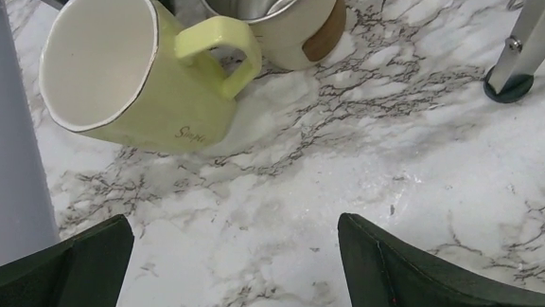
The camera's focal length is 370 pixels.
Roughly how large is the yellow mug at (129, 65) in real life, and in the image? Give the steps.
Actual size ≈ 12.2 cm
Endpoints: (49, 36), (235, 105)
Size in the image = √((235 - 49)² + (105 - 36)²) = 198 px
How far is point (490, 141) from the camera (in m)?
0.213
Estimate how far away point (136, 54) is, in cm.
20.2
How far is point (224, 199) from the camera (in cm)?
27.7
